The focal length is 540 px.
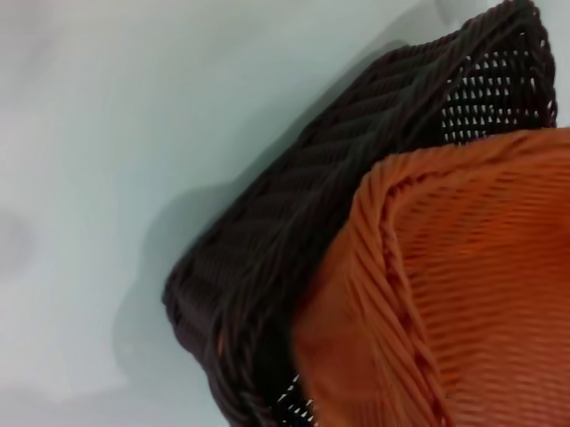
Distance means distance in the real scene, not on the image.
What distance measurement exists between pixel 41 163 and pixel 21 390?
0.107 m

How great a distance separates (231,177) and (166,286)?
0.227 feet

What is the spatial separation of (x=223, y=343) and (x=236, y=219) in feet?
0.300

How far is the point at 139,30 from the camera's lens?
0.249 metres

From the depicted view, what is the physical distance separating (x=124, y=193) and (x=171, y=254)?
0.044 m

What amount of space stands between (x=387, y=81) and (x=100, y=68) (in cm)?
14.9

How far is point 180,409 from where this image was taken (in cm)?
31.8

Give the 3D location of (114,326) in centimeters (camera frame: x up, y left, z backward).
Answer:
(-5.7, 9.0, -27.7)

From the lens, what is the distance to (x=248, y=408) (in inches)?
8.24

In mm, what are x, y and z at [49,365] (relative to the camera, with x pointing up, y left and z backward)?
(-72, 115, -259)

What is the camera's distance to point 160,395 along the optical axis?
12.05 inches

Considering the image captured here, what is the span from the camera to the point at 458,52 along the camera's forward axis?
27.3cm

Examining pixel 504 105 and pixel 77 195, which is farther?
pixel 504 105

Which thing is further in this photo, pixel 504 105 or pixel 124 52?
pixel 504 105

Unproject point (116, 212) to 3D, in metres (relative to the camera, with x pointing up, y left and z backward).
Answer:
(0.001, 0.085, -0.263)

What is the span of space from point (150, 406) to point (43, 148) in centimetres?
15.5

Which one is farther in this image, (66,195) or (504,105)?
(504,105)

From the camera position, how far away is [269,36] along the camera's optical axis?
0.298 m

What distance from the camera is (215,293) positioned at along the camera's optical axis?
23.5 cm

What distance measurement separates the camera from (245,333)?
0.206 metres

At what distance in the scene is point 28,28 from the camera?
0.219 metres
